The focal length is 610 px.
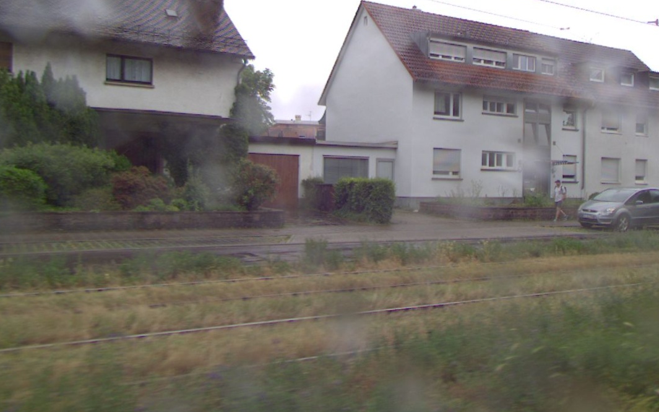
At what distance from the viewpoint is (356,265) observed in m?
11.4

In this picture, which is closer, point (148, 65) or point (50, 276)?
point (50, 276)

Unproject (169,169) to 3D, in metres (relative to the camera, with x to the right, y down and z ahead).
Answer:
(-6.12, -1.36, 23.73)

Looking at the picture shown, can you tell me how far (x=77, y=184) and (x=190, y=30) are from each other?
8.16 m

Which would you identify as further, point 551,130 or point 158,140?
point 551,130

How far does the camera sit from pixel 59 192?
2208cm

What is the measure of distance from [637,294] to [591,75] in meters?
33.8

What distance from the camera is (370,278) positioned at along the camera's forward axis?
9.81 m

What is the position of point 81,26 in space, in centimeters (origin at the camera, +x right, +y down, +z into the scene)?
(-868, -605, 2154)

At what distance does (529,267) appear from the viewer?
11.0 m

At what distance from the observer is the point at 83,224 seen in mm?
17794

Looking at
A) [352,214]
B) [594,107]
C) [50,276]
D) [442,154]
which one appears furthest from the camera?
[594,107]

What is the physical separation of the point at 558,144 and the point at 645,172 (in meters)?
7.71

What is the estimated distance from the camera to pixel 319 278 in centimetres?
964

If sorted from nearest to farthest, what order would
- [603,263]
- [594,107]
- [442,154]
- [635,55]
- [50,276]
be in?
[50,276] → [603,263] → [442,154] → [594,107] → [635,55]

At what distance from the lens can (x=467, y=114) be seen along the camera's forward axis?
100 ft

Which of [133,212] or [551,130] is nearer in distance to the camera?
[133,212]

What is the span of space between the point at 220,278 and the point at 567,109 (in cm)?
3006

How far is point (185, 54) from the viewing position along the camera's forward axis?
23830 millimetres

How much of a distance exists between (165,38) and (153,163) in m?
4.58

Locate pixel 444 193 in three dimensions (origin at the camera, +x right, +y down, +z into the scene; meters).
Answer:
(5.76, -0.57, 30.15)

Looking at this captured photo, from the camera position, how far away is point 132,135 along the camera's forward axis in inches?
920

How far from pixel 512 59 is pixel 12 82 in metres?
26.8
